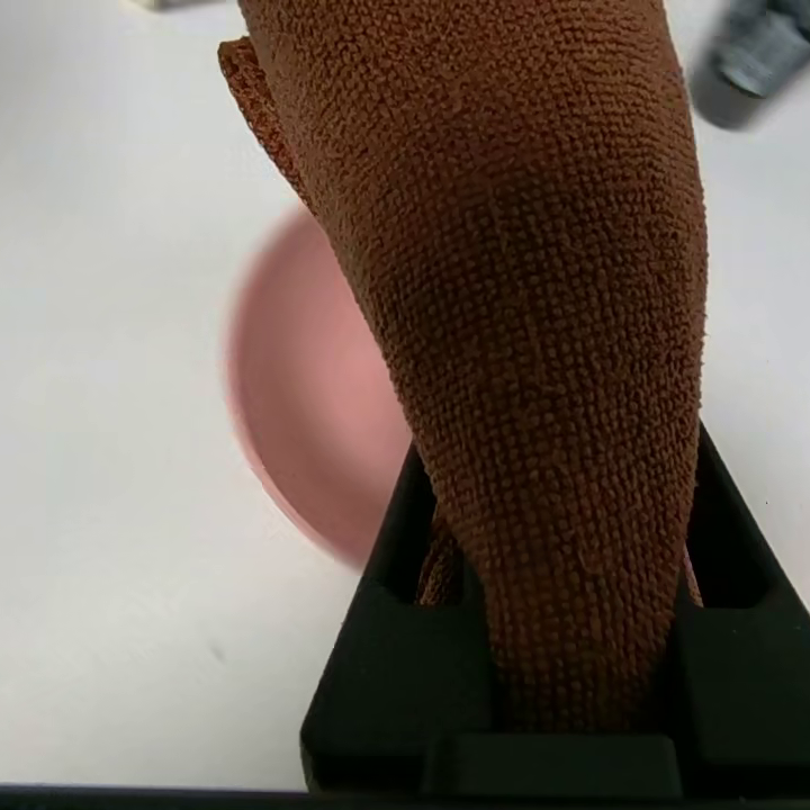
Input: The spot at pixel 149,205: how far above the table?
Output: Around 0.0 cm.
